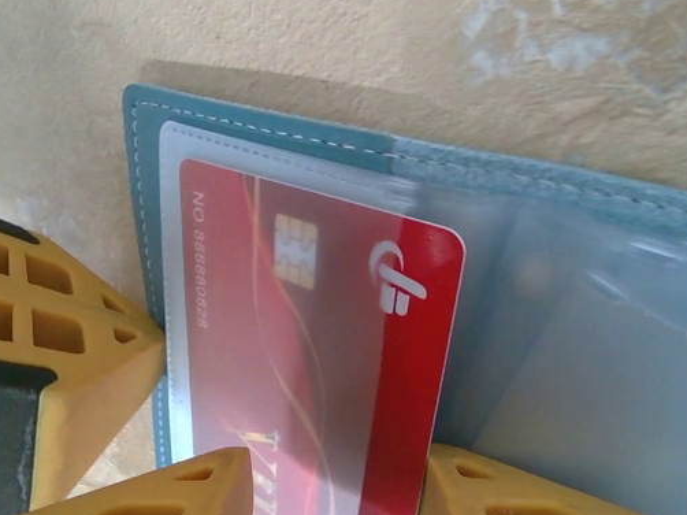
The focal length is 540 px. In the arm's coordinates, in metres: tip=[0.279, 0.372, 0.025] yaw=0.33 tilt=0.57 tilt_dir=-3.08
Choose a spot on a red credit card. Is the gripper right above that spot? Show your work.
Red credit card: at (323, 334)
Going straight down, the gripper lands at: (338, 467)
Offset right in the image ≈ -0.002 m
Offset up in the image ≈ 0.025 m
Image right, in the arm's axes = (cos(yaw), sin(yaw)) = (cos(0.33), sin(0.33)) = (0.946, 0.324)
Image up, in the arm's axes = (-sin(yaw), cos(yaw)) = (-0.324, 0.946)
Move = offset right * image right + offset up * image up = -0.002 * (0.946, 0.324) + 0.025 * (-0.324, 0.946) = (-0.010, 0.023) m
Target = tip + move = (0.279, 0.372) + (-0.010, 0.023) = (0.269, 0.395) m
Distance to move = sqrt((-0.010)^2 + 0.023^2) = 0.025 m
Lined up (within 0.02 m)? 0.025 >= 0.02, so no
